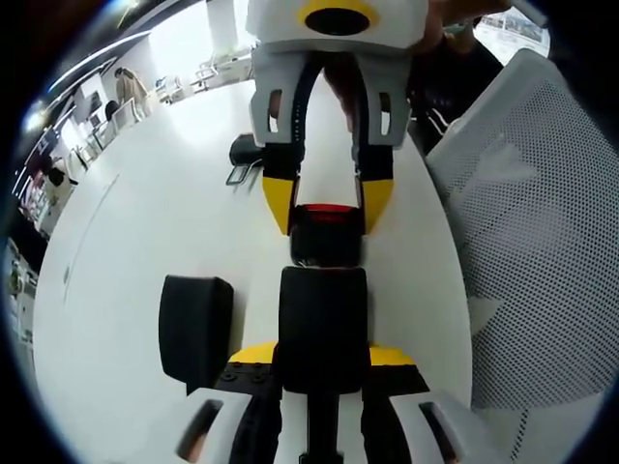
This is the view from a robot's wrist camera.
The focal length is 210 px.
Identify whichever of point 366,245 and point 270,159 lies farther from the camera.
point 366,245

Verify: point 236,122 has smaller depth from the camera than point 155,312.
nope

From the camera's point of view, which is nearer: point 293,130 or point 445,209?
point 293,130

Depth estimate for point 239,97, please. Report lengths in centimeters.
34.0 centimeters

